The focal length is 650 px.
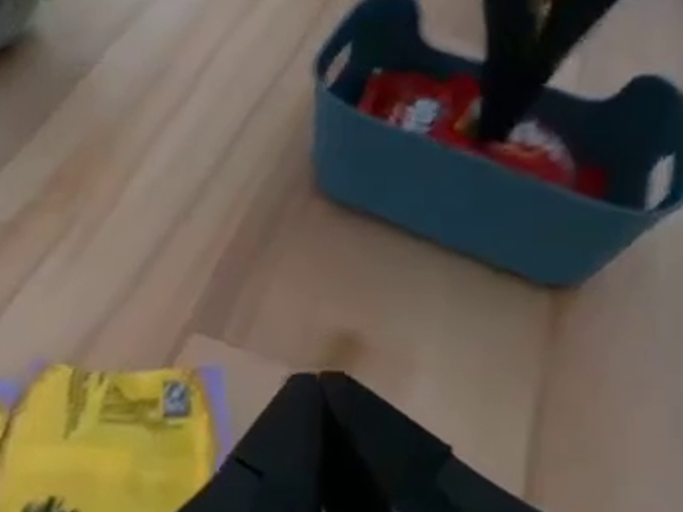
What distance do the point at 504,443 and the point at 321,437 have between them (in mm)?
181

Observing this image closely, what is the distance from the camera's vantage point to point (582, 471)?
0.799 feet

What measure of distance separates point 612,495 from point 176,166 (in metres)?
0.23

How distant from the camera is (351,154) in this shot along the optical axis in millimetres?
277

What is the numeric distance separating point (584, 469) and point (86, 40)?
0.33m

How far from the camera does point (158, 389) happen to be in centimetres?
21.9

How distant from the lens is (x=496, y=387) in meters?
0.26

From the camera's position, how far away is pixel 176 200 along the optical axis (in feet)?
0.95

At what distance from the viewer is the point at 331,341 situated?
258 millimetres

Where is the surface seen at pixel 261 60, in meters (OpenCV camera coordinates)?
(-0.046, -0.111, 0.370)

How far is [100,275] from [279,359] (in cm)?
8.2

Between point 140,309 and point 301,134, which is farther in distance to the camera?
point 301,134

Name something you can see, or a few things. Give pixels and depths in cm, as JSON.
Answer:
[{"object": "blue-grey bin", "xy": [486, 208], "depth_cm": 27.2}]

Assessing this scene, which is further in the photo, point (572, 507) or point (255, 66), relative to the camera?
point (255, 66)

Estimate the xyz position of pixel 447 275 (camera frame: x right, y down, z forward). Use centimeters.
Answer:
(4.5, 0.9, 29.2)

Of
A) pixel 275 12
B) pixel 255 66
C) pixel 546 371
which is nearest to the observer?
pixel 546 371

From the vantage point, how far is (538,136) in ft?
1.03

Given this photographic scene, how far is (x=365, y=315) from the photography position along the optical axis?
0.27m
